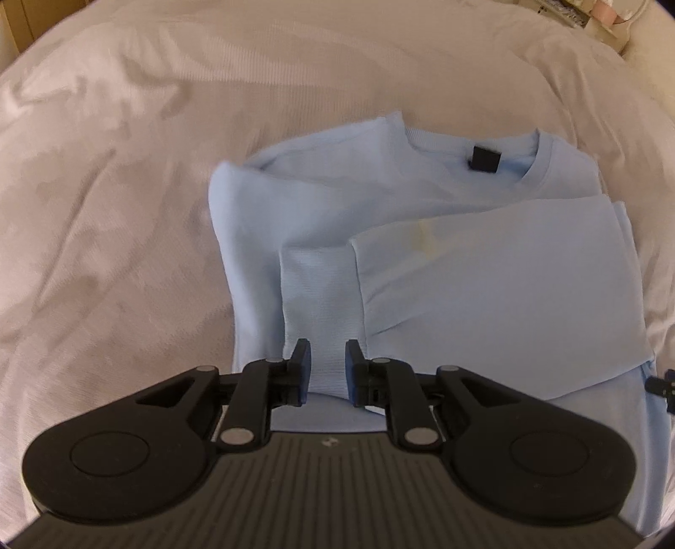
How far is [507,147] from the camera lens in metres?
0.28

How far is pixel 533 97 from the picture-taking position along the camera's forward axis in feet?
1.17

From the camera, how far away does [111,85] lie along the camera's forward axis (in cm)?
24.3

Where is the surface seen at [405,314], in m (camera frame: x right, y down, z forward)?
(0.046, 0.028, 0.198)

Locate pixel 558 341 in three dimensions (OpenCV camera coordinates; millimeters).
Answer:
(183, 57, 204)

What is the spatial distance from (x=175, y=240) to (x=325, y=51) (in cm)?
28.9

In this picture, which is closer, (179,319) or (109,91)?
(179,319)

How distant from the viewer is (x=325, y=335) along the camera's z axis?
0.610 feet

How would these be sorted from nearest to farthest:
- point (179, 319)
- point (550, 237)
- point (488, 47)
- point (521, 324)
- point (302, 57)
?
point (179, 319) → point (521, 324) → point (550, 237) → point (302, 57) → point (488, 47)

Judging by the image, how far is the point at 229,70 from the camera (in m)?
0.28

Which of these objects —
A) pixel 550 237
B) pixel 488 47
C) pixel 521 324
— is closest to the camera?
pixel 521 324

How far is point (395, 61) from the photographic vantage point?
331 millimetres

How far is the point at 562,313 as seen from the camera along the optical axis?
0.704 feet

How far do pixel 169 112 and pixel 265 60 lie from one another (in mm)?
125

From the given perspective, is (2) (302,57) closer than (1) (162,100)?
No

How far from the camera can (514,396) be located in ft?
0.23

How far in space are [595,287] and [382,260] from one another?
0.22 m

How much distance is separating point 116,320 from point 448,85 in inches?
16.71

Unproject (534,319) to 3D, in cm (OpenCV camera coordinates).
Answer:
(15.9, 3.7, 21.0)

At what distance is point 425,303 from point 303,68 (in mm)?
283

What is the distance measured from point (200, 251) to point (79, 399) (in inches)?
5.24

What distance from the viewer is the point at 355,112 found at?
283mm

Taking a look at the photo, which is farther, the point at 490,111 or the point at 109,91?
the point at 490,111
